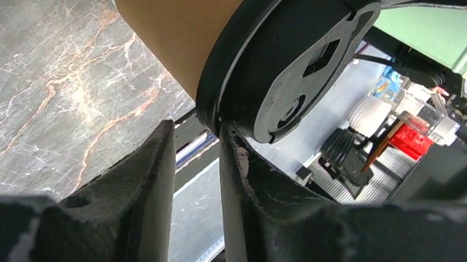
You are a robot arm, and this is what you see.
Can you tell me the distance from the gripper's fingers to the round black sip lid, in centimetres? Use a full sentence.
The round black sip lid lies roughly 5.9 cm from the fingertips.

